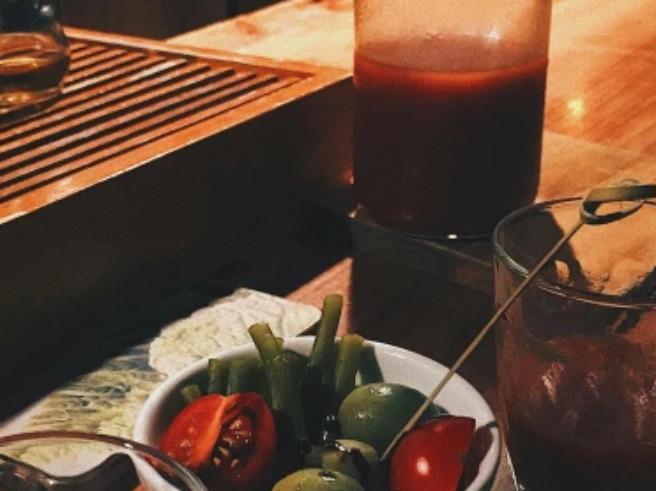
[INFO] measured distance the short glass tumbler at [614, 362] to the cocktail pick at [589, 216]: 4.5 centimeters
